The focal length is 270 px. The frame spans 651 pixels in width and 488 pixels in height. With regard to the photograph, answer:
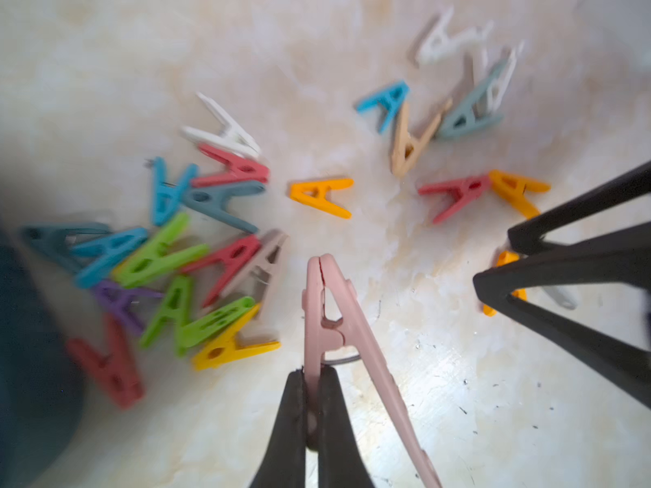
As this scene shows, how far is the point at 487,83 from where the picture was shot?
236 millimetres

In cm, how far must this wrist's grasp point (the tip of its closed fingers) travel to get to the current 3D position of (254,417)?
10.7

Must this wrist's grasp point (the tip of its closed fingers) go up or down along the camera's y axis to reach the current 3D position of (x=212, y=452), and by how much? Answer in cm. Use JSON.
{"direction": "down", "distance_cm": 7.5}

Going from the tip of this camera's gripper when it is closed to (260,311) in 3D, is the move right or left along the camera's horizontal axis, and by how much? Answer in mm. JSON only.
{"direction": "left", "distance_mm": 38}

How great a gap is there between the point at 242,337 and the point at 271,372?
29mm

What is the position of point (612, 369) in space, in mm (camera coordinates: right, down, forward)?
(102, 42, 107)

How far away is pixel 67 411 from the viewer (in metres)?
0.148

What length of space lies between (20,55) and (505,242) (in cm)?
40.6

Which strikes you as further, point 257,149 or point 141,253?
point 257,149

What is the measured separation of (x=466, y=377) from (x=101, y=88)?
0.342 meters

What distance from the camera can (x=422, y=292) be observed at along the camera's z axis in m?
0.208

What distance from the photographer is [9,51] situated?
19.2 centimetres

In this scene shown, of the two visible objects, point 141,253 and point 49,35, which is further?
point 49,35

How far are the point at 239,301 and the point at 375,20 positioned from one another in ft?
0.838

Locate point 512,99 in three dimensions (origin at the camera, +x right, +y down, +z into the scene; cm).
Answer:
(16.3, -12.0, 25.0)

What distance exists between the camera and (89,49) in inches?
7.96

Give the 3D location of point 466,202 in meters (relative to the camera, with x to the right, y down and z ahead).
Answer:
(0.105, -0.030, 0.216)

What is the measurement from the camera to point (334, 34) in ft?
0.775

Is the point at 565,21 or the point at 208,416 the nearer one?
the point at 208,416

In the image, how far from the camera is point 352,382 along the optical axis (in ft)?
0.624

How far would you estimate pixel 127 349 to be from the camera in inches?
6.70

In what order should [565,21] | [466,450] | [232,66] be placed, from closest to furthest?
[466,450] < [232,66] < [565,21]

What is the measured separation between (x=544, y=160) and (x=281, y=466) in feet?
0.949

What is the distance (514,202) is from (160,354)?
0.282m

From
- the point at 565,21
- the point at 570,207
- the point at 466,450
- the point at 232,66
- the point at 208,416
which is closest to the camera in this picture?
the point at 570,207

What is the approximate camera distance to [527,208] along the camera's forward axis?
22.6 centimetres

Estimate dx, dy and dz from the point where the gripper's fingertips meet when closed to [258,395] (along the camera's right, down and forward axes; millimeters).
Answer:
(-38, 45, 83)
